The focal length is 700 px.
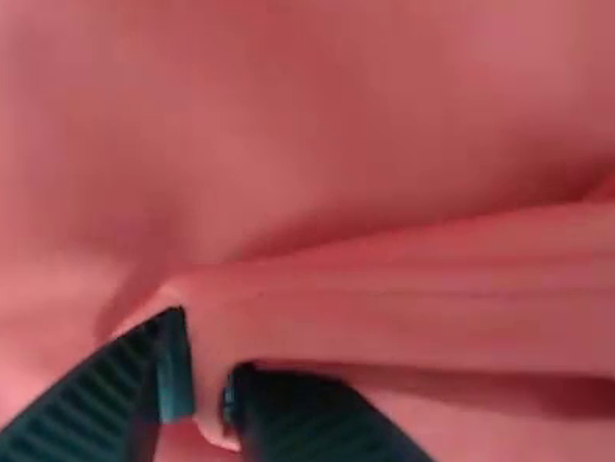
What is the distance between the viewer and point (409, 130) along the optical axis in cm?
13.4

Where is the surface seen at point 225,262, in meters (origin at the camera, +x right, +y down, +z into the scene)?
(-0.015, 0.006, 0.131)

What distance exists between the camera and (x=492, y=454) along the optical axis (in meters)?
0.139

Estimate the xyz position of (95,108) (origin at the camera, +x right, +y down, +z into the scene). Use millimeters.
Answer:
(-38, -22, 122)

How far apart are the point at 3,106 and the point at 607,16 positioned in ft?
0.356

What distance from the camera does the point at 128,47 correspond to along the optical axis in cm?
12.2

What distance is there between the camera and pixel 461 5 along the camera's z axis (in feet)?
0.425

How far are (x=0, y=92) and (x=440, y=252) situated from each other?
0.082 meters

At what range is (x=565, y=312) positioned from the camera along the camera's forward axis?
12.9cm

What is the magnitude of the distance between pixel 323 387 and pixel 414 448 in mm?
19

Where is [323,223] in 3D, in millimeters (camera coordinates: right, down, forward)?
(3, -1, 133)

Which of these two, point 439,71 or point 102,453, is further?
point 439,71

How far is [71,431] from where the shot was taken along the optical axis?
0.314ft

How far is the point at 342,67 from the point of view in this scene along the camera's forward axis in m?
0.130

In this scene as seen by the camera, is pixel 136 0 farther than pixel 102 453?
Yes

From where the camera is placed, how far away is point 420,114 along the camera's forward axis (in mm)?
134

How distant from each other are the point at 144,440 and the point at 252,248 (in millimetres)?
41

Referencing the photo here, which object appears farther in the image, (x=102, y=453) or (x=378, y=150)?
(x=378, y=150)

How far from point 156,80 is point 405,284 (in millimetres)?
57

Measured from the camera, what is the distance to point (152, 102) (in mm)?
125

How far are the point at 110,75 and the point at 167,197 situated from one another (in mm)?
24
